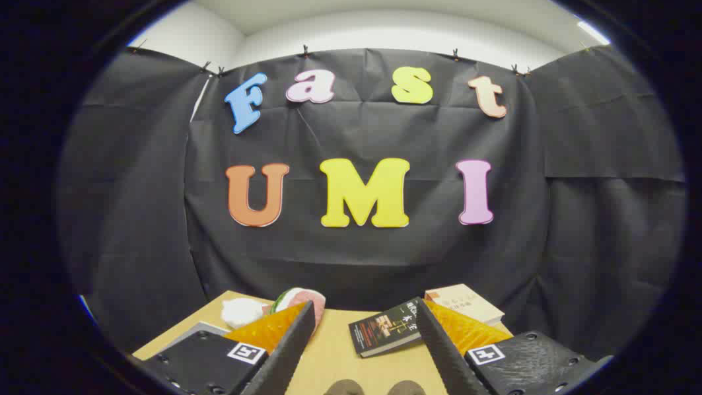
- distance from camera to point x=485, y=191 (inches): 29.9
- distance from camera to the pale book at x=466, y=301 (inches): 20.3
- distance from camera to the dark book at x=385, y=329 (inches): 19.6
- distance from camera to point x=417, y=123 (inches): 31.6
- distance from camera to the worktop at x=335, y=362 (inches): 16.3
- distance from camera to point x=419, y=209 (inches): 31.5
